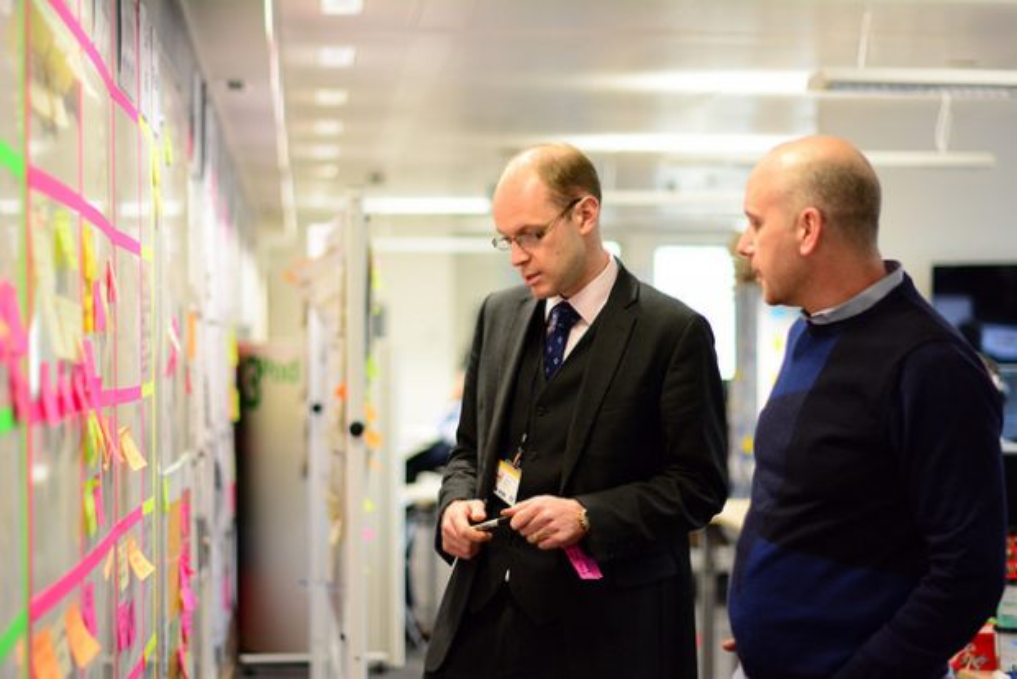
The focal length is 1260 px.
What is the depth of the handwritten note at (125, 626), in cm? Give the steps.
Endpoints: (126, 601), (126, 649)
Real size ≈ 9.3 cm
Apparent size = 649 − 601 = 48 px
Distance = focal length × real size ÷ apparent size = 1260 × 9.3 ÷ 48 = 244.1 cm
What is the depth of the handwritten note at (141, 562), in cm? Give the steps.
Endpoints: (128, 542), (153, 573)
Real size ≈ 8.2 cm
Apparent size = √((153 − 128)² + (573 − 542)²) = 40 px
Distance = focal length × real size ÷ apparent size = 1260 × 8.2 ÷ 40 = 258.3 cm
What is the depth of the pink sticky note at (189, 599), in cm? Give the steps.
Endpoints: (186, 584), (190, 611)
Real size ≈ 8.0 cm
Apparent size = √((190 − 186)² + (611 − 584)²) = 27 px
Distance = focal length × real size ÷ apparent size = 1260 × 8.0 ÷ 27 = 373.3 cm
